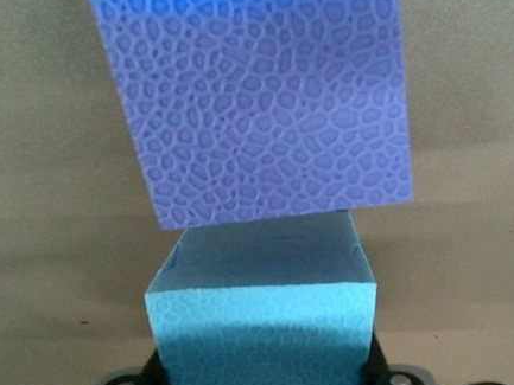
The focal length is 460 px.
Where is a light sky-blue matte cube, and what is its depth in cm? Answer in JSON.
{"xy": [262, 347], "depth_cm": 12.0}
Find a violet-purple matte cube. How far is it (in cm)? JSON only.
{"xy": [251, 76], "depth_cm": 9.2}
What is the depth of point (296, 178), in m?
0.10
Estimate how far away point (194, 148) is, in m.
0.10
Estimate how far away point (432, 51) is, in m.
0.15
